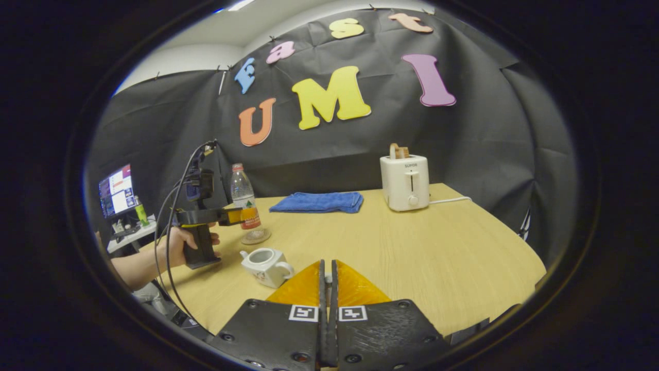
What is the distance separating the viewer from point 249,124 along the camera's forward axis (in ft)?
2.903

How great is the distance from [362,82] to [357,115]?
181 mm

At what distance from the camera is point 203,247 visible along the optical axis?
22.0cm

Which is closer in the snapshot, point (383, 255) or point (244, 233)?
point (383, 255)

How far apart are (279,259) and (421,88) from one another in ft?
2.380

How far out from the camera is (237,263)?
0.287 m

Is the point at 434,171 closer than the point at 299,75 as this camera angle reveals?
Yes

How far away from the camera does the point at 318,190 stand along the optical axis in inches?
31.30

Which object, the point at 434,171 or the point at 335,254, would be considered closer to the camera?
the point at 335,254

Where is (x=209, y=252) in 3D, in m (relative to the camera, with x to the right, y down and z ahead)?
(-0.236, 0.138, 0.229)

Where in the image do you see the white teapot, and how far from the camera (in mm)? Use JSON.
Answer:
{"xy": [266, 265], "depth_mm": 201}

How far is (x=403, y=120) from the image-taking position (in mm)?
532

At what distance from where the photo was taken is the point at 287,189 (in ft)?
2.829

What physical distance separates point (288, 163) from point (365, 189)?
41.0 cm

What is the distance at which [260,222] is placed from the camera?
1.328 feet

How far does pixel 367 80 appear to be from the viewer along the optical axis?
537 millimetres

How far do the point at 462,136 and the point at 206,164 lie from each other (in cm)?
150.6

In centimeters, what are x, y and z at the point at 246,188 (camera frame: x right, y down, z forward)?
(-21.4, -0.4, 37.5)
